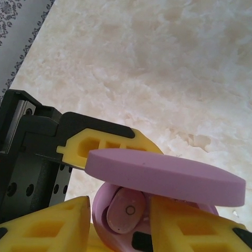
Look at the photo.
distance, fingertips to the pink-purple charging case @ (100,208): 12mm
